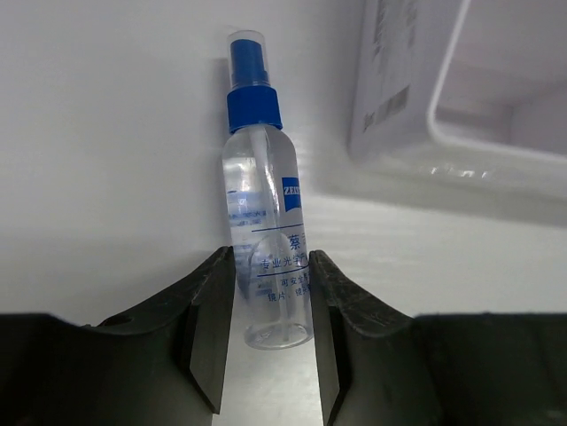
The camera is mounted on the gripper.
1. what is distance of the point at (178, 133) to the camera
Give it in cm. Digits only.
15.6
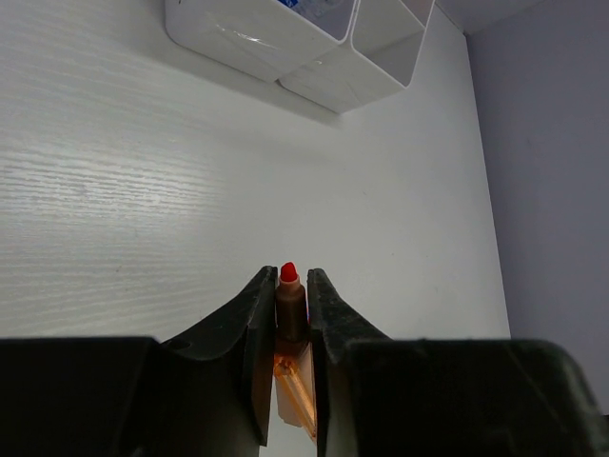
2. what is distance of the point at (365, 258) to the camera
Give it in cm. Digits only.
35.6
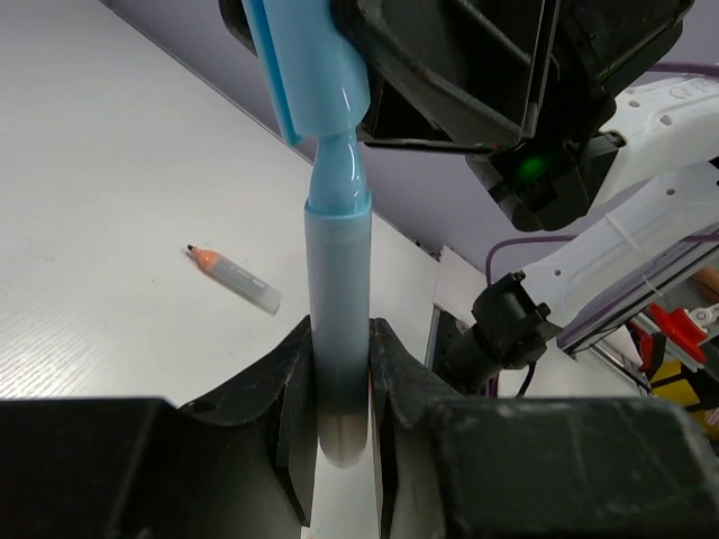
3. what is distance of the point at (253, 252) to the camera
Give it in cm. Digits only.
48.3
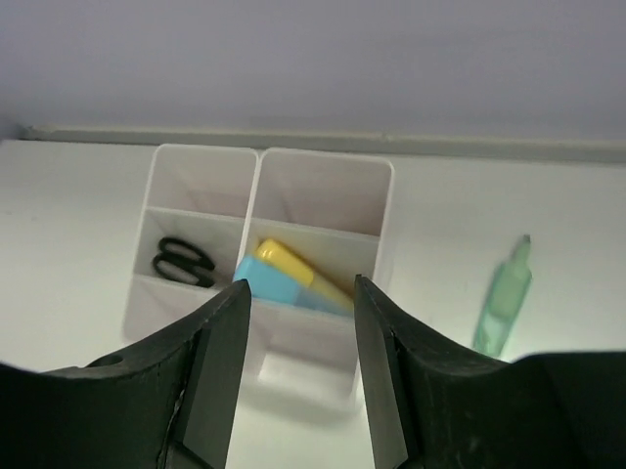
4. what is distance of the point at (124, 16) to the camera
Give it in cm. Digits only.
40.1
